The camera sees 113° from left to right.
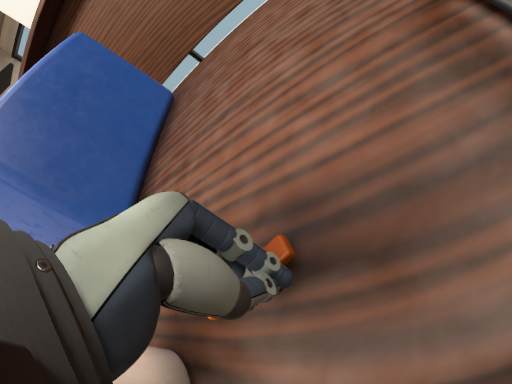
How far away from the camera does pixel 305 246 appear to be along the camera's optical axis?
0.545ft

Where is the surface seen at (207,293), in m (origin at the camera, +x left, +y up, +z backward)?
(0.016, -0.034, -0.081)

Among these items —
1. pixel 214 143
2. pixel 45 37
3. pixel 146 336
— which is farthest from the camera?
pixel 45 37

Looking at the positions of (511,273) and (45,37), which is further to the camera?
(45,37)

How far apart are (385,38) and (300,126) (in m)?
0.124

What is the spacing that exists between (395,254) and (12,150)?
528 millimetres

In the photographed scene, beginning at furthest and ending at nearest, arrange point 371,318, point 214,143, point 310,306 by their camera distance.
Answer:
point 214,143
point 310,306
point 371,318

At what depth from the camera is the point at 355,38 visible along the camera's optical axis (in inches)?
8.94

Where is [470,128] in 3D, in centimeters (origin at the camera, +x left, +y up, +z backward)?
(-12.5, 3.7, -11.2)

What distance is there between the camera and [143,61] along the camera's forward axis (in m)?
1.096

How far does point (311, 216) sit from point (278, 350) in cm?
9.2

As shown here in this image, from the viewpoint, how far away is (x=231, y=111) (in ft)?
1.169

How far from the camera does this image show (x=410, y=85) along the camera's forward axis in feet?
0.510

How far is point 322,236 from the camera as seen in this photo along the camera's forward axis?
0.160m

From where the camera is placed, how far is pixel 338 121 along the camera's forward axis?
0.640 feet

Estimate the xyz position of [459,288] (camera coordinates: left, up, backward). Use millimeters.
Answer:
(-94, -45, -88)

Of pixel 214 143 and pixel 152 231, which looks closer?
pixel 152 231

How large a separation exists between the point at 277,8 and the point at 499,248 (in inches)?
23.32

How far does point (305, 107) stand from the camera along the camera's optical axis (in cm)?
23.5

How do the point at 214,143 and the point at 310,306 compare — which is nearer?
the point at 310,306

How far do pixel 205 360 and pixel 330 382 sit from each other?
0.112m

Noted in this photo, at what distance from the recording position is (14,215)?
372 millimetres

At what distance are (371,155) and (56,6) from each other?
4.669ft
